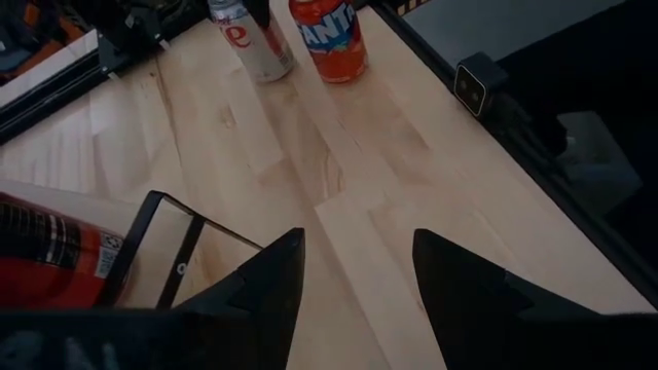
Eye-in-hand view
As for pixel (183, 199) and pixel (317, 297), the farther away is pixel (183, 199).
The range from the camera to pixel (487, 331) is 6.5 centimeters.
Looking through the camera, pixel (46, 295) is about 16.2 centimeters away.
From the lens, pixel (488, 211) is about 30.3 centimeters away.
The camera depth at pixel (198, 39) is 55.5 centimeters.
Straight-line distance, pixel (487, 331) to pixel (46, 295): 19.8 centimeters.
Along the camera's viewing axis, pixel (433, 126) is 35.7 centimeters out.
